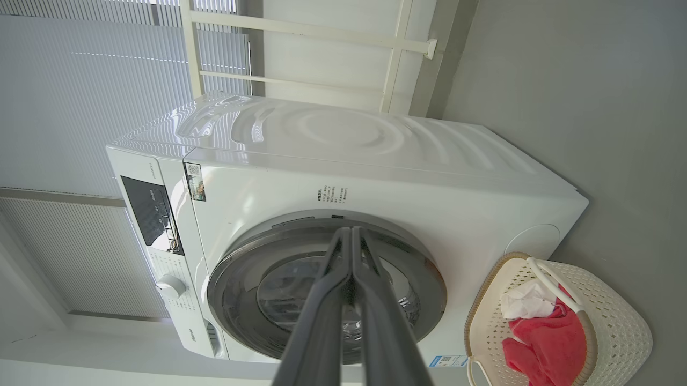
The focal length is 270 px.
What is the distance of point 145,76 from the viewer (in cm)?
124.2

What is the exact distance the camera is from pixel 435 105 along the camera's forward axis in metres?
1.118

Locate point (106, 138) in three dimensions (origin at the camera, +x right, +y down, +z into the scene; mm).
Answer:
(-1247, -418, 1352)

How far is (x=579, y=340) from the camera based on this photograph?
0.381 m

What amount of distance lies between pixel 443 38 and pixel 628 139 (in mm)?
841

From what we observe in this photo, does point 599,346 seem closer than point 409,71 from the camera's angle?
Yes

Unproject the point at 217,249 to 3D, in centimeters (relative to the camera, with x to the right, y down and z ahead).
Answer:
(-22.4, 6.0, 47.3)

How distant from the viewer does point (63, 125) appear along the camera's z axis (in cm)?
129.1

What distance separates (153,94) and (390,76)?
3.808 feet

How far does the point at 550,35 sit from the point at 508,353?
718 millimetres

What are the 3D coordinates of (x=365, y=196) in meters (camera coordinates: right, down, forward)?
(0.037, -0.032, 0.427)

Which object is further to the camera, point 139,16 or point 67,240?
point 67,240

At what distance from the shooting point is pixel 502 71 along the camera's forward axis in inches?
30.36

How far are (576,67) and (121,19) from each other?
5.540ft

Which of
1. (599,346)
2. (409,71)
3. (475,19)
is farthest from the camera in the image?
(409,71)

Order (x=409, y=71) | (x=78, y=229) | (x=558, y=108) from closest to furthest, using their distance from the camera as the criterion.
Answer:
(x=558, y=108) → (x=409, y=71) → (x=78, y=229)

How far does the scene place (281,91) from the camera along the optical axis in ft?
4.109

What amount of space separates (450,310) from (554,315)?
18.5 centimetres

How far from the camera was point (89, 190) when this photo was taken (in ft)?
4.742

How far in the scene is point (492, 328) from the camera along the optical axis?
56.6cm

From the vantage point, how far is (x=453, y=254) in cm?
49.0

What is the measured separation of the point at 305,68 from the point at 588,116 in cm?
108.4
